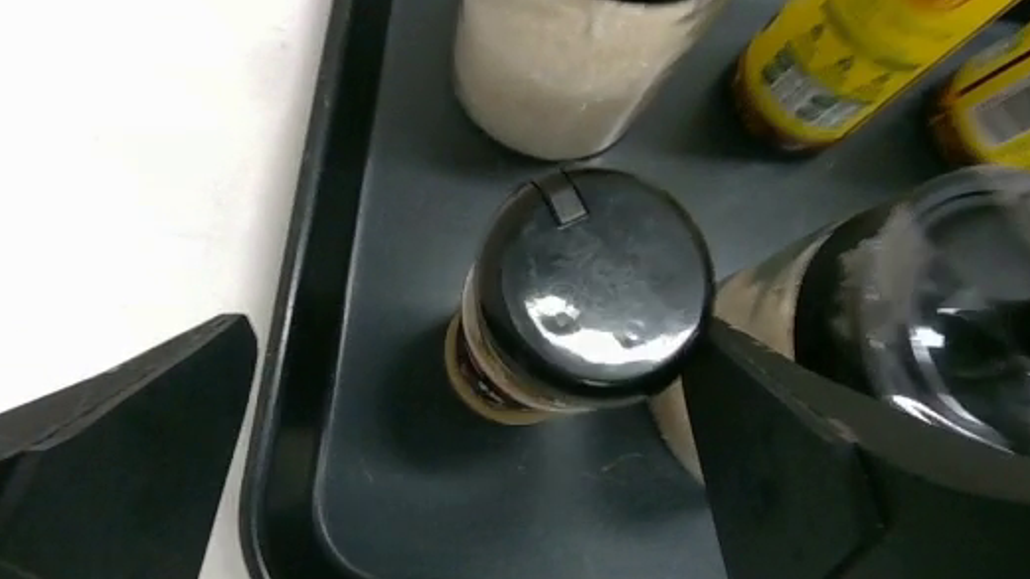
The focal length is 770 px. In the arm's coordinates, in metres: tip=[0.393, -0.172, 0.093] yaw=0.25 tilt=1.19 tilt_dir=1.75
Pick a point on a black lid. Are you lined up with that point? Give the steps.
Black lid: at (592, 267)
Where the gripper would land if it went straight down: (463, 333)
Offset right in the image ≈ 0.018 m
Offset up in the image ≈ 0.006 m
Image right, in the arm's axes = (cos(yaw), sin(yaw)) = (cos(0.25), sin(0.25)) = (0.969, 0.247)
Image up, in the arm's axes = (-sin(yaw), cos(yaw)) = (-0.247, 0.969)
Move = offset right × image right + offset up × image up = 0.018 × (0.969, 0.247) + 0.006 × (-0.247, 0.969) = (0.016, 0.010) m
Goal = tip + move = (0.393, -0.172) + (0.016, 0.010) = (0.409, -0.162) m
Length of the move = √(0.016² + 0.010²) = 0.019 m
Lined up (within 0.02 m)? 0.019 < 0.02, so yes
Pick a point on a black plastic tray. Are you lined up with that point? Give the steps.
Black plastic tray: at (426, 538)
Where the gripper would land if it went straight down: (463, 333)
Offset right in the image ≈ 0.001 m
Offset up in the image ≈ -0.041 m
Image right, in the arm's axes = (cos(yaw), sin(yaw)) = (cos(0.25), sin(0.25)) = (0.969, 0.247)
Image up, in the arm's axes = (-sin(yaw), cos(yaw)) = (-0.247, 0.969)
Move = offset right × image right + offset up × image up = 0.001 × (0.969, 0.247) + (-0.041) × (-0.247, 0.969) = (0.011, -0.039) m
Goal = tip + move = (0.393, -0.172) + (0.011, -0.039) = (0.404, -0.211) m
Length of the move = √(0.011² + (-0.039)²) = 0.041 m
Lined up (within 0.02 m)? 0.041 ≥ 0.02, so no
